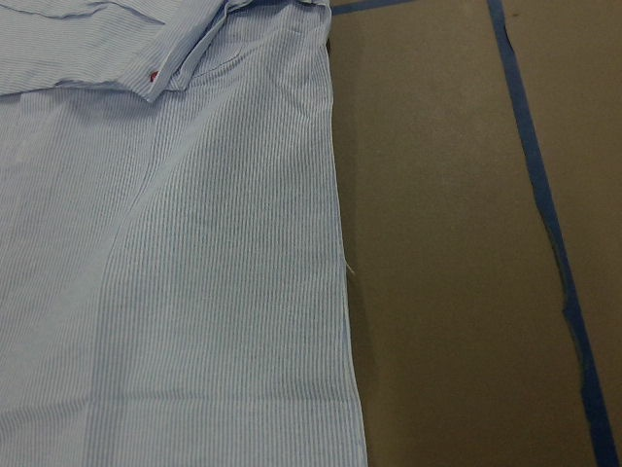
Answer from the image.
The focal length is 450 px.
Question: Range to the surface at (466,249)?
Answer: 26.4 centimetres

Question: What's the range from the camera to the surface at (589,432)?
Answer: 21.7 centimetres

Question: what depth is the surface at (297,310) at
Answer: 26.5 centimetres

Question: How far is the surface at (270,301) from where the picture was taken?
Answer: 27.2 centimetres

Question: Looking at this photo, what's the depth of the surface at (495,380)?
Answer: 23.4 centimetres

